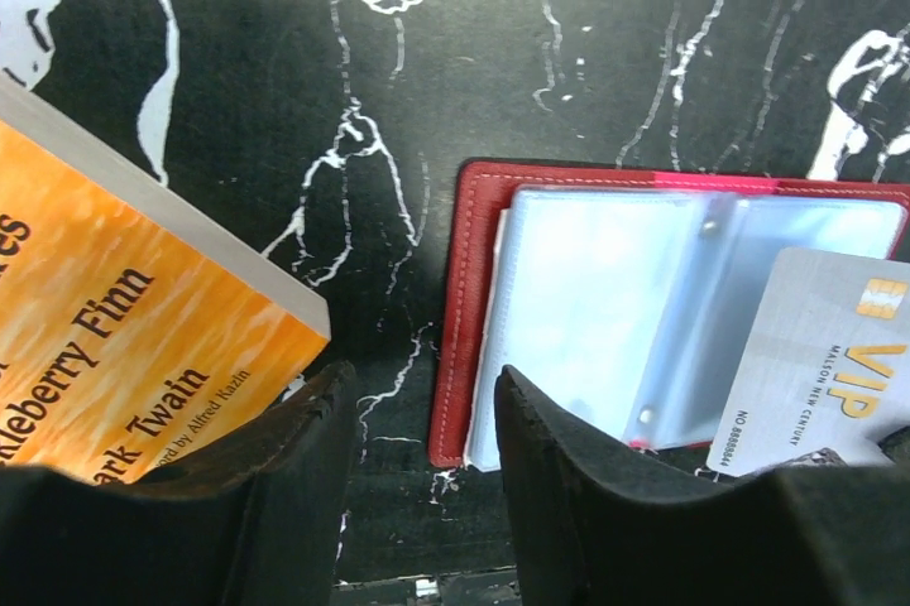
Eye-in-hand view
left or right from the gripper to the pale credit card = Right
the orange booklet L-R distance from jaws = Left 0.071 m
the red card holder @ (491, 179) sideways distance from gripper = Right 0.019 m
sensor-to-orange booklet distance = 0.125 m
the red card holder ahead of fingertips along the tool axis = 0.040 m
